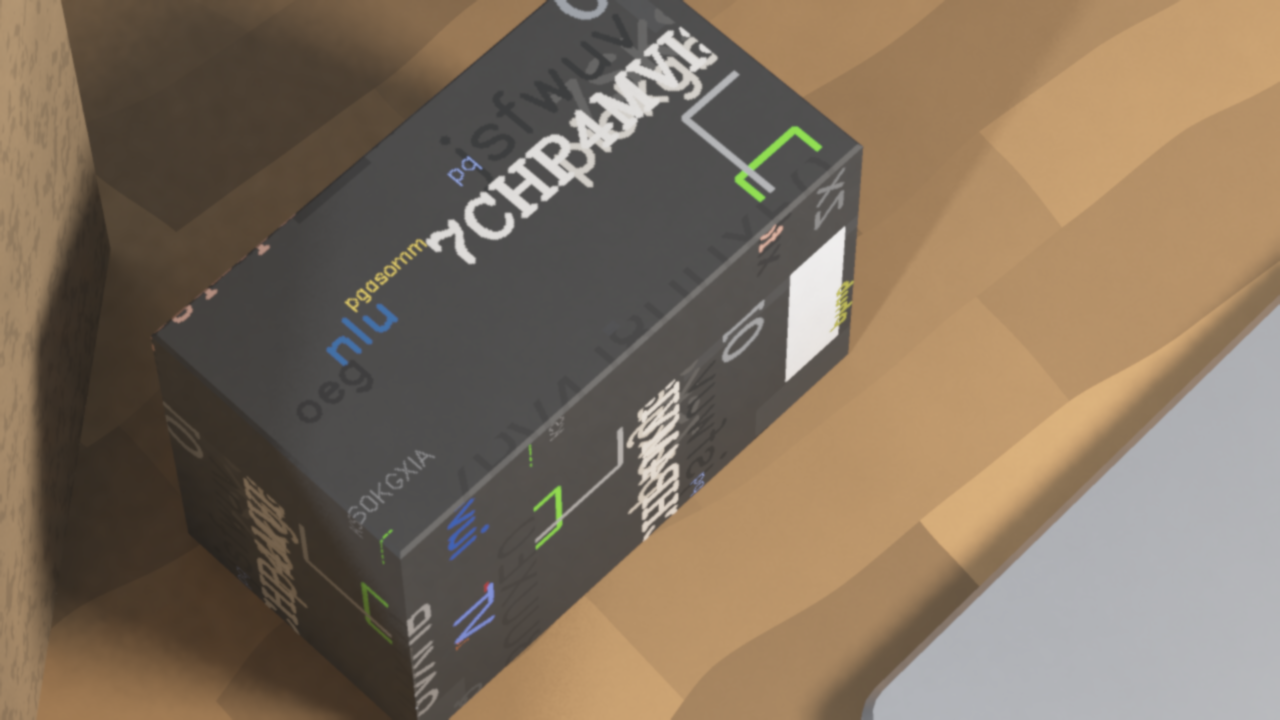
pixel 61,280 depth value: 35.0 inches
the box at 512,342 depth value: 33.2 inches
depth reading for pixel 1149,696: 34.7 inches
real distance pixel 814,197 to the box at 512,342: 2.5 inches
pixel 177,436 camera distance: 34.4 inches
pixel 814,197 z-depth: 33.9 inches
